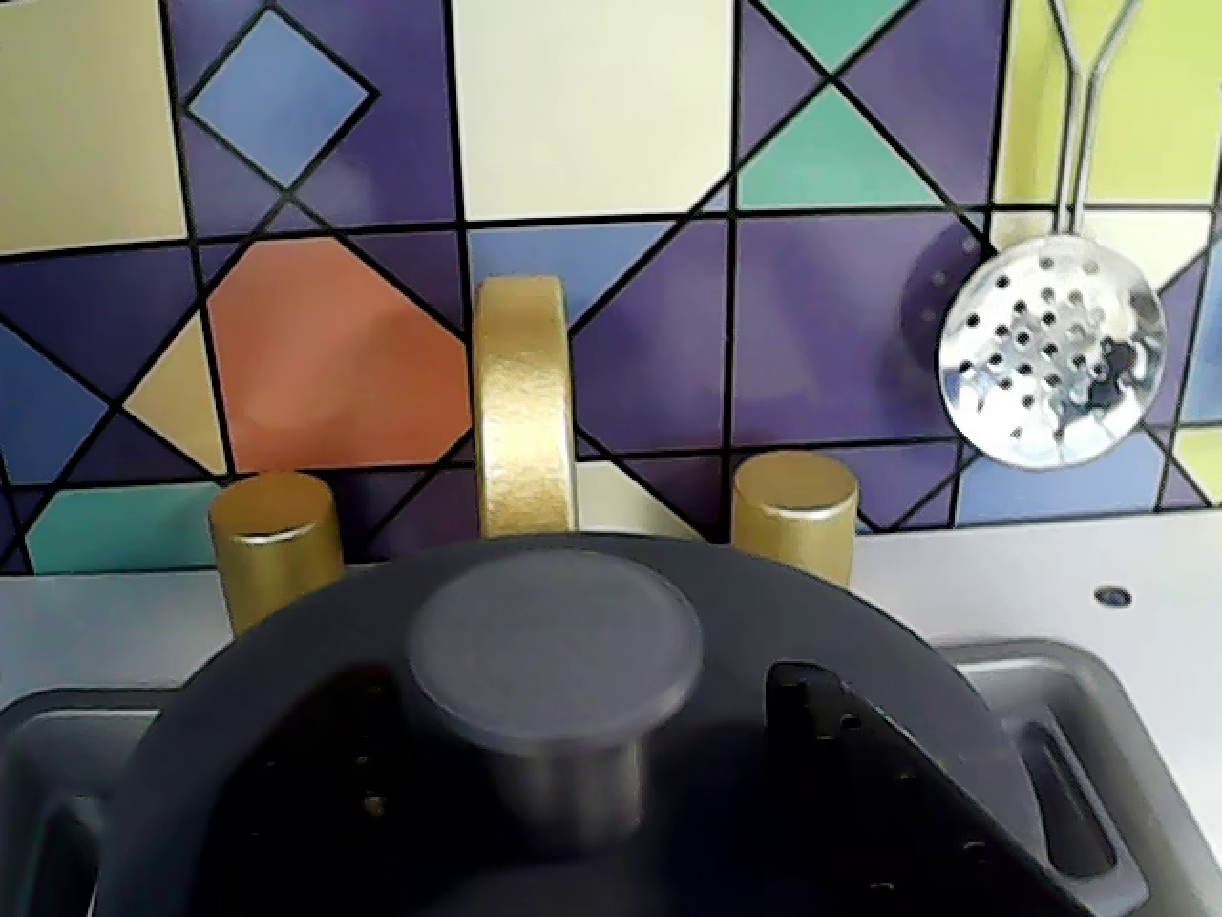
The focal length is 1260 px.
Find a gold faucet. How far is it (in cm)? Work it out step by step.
Location: (526, 402)
Edge pixels: (475, 406), (572, 403)
Span in pixels = sqrt((572 - 475)^2 + (406 - 403)^2) = 97 px
True span: about 1.6 cm
Depth = focal length * true span / span in pixels = 1260 * 1.6 / 97 = 20.8 cm
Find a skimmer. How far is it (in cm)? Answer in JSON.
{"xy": [1053, 362], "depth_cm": 27.0}
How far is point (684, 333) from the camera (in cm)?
27.7
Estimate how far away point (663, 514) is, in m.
0.30
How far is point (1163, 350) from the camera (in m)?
0.27
